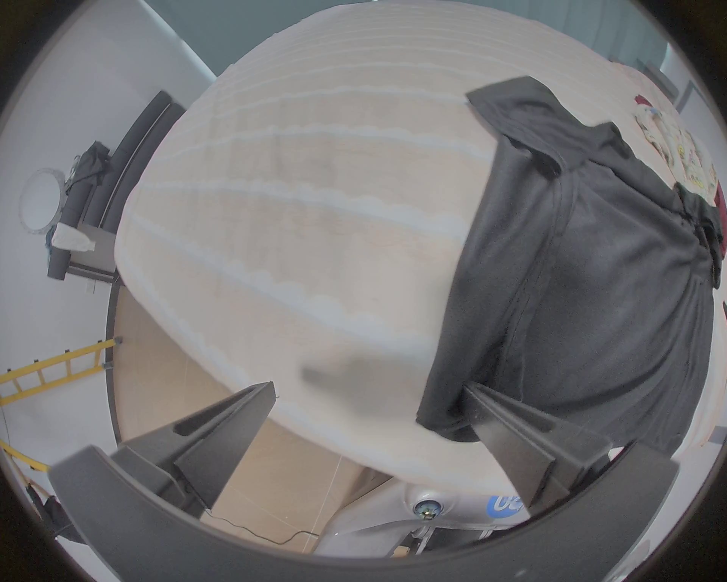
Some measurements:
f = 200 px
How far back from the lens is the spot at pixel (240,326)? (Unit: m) 0.134
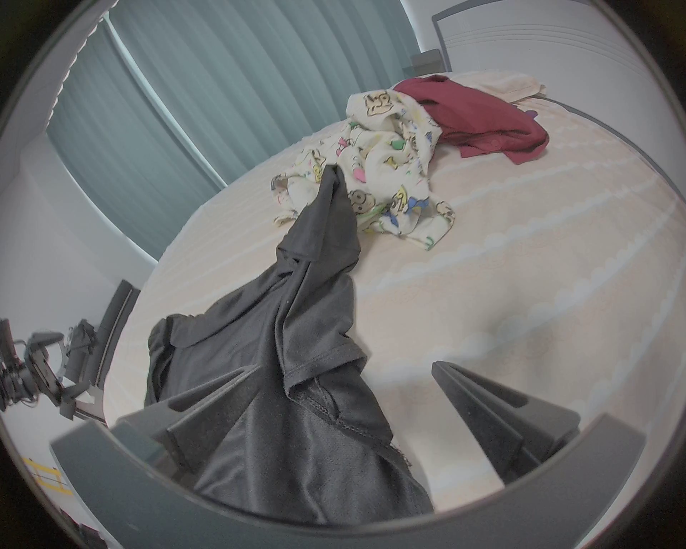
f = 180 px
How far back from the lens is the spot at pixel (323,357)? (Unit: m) 0.125
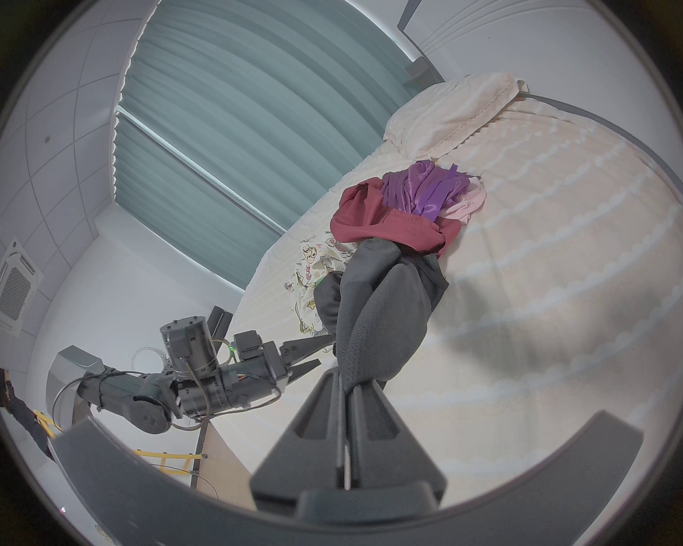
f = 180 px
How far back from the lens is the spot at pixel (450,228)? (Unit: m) 0.259
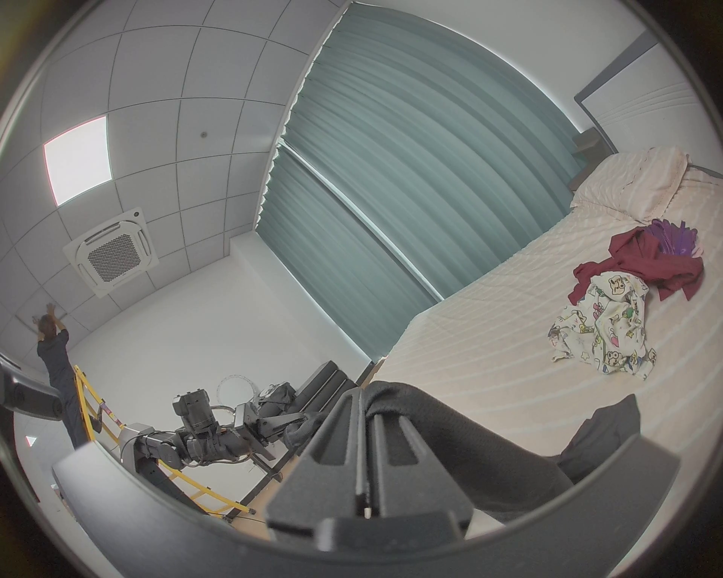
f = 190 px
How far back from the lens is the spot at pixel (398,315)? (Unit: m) 2.194
